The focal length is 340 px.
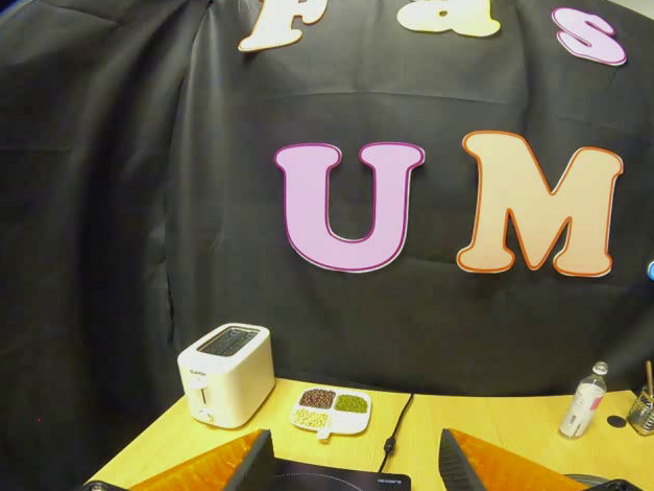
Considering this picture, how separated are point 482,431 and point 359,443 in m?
0.238

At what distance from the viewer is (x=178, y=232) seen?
72.5 centimetres

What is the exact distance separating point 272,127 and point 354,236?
0.311 m

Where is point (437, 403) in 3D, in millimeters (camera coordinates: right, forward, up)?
(224, 585, -367)

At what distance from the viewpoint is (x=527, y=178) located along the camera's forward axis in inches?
19.87

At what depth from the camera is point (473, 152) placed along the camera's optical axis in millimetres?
527

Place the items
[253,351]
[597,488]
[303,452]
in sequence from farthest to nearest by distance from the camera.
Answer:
[253,351] > [303,452] > [597,488]

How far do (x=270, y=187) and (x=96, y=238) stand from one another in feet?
1.249

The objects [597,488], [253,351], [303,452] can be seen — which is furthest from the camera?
[253,351]

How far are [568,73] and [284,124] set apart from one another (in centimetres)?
61.0

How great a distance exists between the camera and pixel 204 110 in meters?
0.697

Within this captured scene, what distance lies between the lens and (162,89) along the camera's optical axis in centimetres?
66.8

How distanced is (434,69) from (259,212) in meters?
0.483

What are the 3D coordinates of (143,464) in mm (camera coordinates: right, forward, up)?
(-324, 373, -387)

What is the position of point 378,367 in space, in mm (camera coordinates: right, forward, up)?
(105, 651, -289)

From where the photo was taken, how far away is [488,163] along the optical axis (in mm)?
521

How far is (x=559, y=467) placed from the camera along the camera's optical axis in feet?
1.110

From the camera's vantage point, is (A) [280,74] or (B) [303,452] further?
(A) [280,74]

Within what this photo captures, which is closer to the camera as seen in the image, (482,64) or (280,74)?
(482,64)

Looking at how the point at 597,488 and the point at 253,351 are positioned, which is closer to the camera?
the point at 597,488

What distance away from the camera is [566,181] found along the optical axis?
19.07 inches

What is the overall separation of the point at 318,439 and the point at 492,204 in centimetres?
56.5

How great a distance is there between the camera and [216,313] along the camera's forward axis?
2.432 feet
